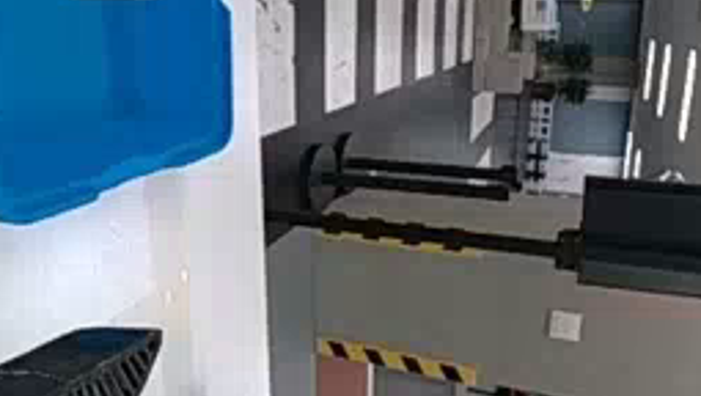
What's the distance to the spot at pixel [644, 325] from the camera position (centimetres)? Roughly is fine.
240 cm
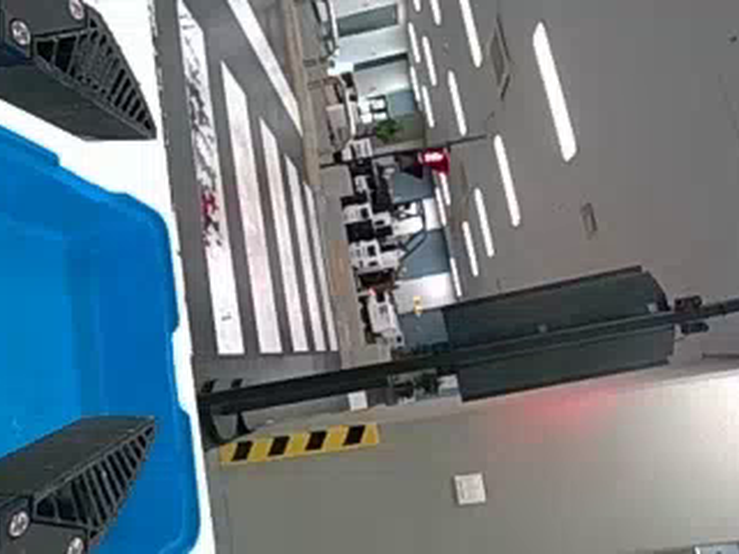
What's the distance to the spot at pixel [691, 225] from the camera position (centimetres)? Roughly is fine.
300 cm
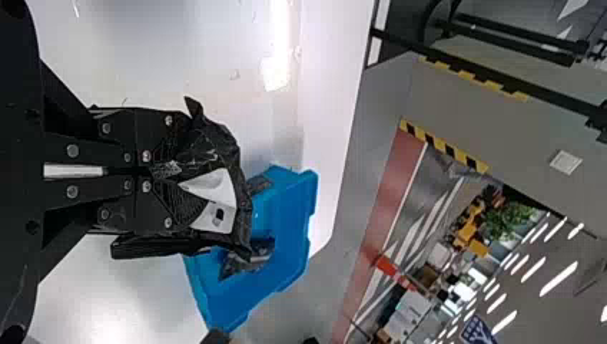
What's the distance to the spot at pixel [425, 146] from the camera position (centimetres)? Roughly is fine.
371 cm
